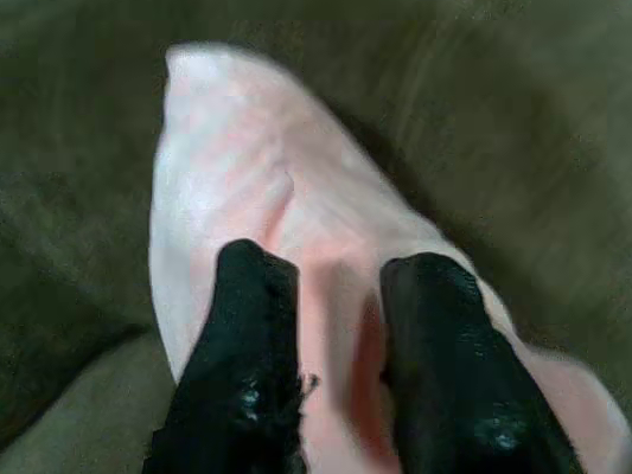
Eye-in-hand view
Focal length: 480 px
[INFO] depth reading for the spot at pixel [388, 47] (inches): 11
[INFO] distance camera to the spot at pixel [591, 146] (inches): 8
[INFO] depth to the spot at pixel [371, 14] (inches): 11
[INFO] farther from lens, the spot at pixel [476, 166] or the spot at pixel [304, 170]: spot at pixel [476, 166]
[INFO] the spot at pixel [167, 31] z-depth (inches): 14
